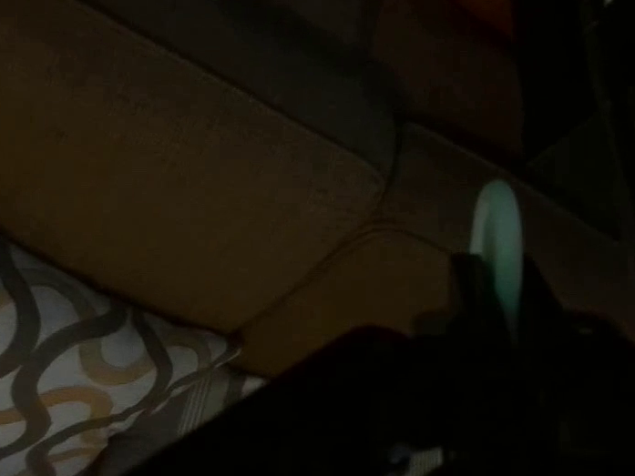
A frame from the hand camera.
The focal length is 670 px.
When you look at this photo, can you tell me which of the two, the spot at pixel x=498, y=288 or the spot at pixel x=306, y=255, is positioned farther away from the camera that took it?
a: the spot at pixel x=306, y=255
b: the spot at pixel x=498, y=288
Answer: a
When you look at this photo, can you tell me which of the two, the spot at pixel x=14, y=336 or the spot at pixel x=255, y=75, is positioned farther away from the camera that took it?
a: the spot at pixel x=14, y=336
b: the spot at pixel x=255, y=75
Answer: a
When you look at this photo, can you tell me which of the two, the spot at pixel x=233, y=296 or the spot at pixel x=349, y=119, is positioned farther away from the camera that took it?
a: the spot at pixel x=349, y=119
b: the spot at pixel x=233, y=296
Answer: b
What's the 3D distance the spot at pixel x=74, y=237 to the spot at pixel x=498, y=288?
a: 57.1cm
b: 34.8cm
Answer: a
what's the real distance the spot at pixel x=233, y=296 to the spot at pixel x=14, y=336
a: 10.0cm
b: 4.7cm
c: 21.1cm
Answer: c
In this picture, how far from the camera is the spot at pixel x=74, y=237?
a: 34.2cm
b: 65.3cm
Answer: b
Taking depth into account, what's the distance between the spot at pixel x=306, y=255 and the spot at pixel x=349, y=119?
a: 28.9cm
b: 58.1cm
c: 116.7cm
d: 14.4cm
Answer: d
